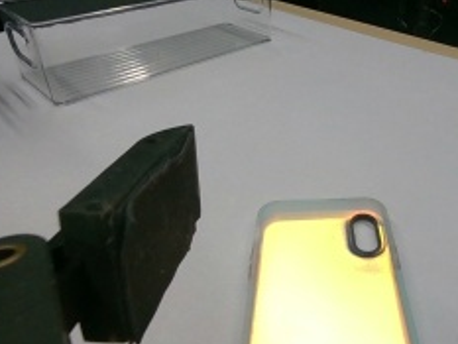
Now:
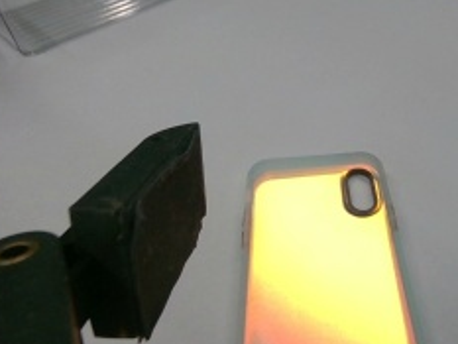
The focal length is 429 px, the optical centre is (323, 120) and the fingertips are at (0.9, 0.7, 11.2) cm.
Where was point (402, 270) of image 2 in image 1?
[405, 306]
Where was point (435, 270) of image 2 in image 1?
[438, 309]
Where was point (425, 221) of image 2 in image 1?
[428, 264]
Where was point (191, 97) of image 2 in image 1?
[207, 146]
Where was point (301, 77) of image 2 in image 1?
[311, 133]
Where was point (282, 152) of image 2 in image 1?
[290, 197]
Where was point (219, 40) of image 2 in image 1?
[235, 99]
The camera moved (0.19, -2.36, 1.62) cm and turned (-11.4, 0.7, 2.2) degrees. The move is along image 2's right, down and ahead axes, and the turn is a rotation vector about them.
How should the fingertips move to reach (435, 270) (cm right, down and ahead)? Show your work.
Match in image 1: (438, 309)
Lens distortion: small
Without the rotation = (438, 309) rotated by (11.4, -0.7, -2.2) degrees = (431, 210)
Disparity in y = 210 - 270 = -60 px
Pixels from centre = 210 - 120 = 90 px
Depth = (focal length * move down - pixels from centre * move ahead) / disparity = (429 * (-2.36) - 90 * 1.62) / (-60) = (-1012.44 - 145.8) / (-60) = -1158.24 / (-60) = 19.3 cm
Right of the camera = (x - centre x) * depth / focal length = (435 - 323) * 19.3 / 429 = 5.0 cm
Down from the camera = (y - centre y) * depth / focal length = (270 - 120) * 19.3 / 429 = 6.7 cm
From the fingertips = (right, down, depth) - fingertips = (5.0, 6.7, 19.3) - (0.9, 0.7, 11.2) = (4.1, 6.0, 8.1) cm
Would the fingertips close on that exact spot? no
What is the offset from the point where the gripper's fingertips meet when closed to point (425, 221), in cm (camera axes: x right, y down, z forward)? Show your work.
Match in image 1: (428, 264)
Lens distortion: small
Without the rotation = (428, 264) rotated by (11.4, -0.7, -2.2) degrees = (422, 170)
Disparity in y = 170 - 221 = -51 px
Pixels from centre = 170 - 120 = 50 px
Depth = (focal length * move down - pixels from centre * move ahead) / disparity = (429 * (-2.36) - 50 * 1.62) / (-51) = (-1012.44 - 81) / (-51) = -1093.44 / (-51) = 21.4 cm
Right of the camera = (x - centre x) * depth / focal length = (425 - 323) * 21.4 / 429 = 5.1 cm
Down from the camera = (y - centre y) * depth / focal length = (221 - 120) * 21.4 / 429 = 5.0 cm
From the fingertips = (right, down, depth) - fingertips = (5.1, 5.0, 21.4) - (0.9, 0.7, 11.2) = (4.2, 4.3, 10.2) cm
Would the fingertips close on that exact spot? no
